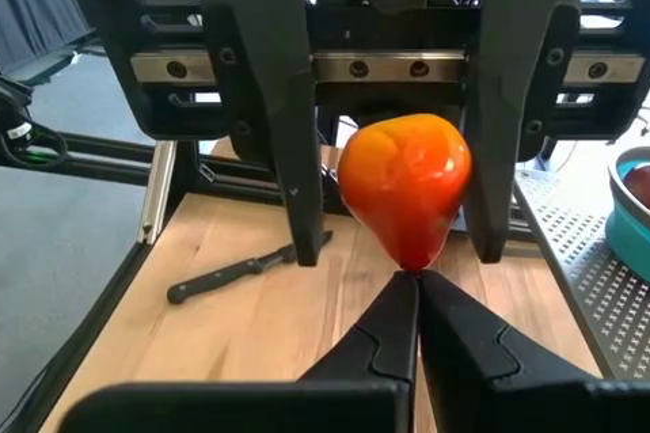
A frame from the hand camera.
> Would a 1.3 cm slot accommodate the orange fruit seen at (405, 182) widthwise?
no
> Which is farther away in this picture, the black-handled knife seen at (243, 268) or the orange fruit seen at (405, 182)? Use a full sentence.
Of the black-handled knife seen at (243, 268) and the orange fruit seen at (405, 182), the more distant from the viewpoint is the black-handled knife.
> Give the depth of the teal bowl seen at (643, 243) relative to the camera. Use a full sentence.
From the lens, the teal bowl seen at (643, 243) is about 39.1 cm away.
> Determine the distance from the orange fruit seen at (405, 182) to the black-handled knife seen at (243, 268). Use a full sentence.
The orange fruit seen at (405, 182) and the black-handled knife seen at (243, 268) are 46.0 cm apart.
